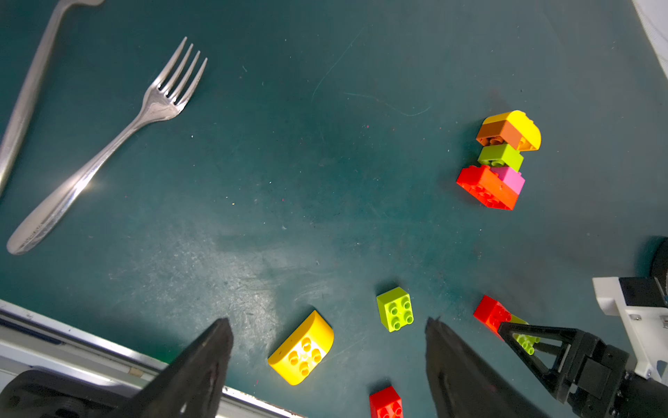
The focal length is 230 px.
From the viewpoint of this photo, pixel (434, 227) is 11.0 inches away.
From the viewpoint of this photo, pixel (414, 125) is 10.3 inches away.
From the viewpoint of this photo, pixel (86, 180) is 7.0 inches away.
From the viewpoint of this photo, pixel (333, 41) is 9.0 inches away.
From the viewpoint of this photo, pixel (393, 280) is 10.5 inches away.
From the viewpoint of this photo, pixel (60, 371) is 7.1 inches away.
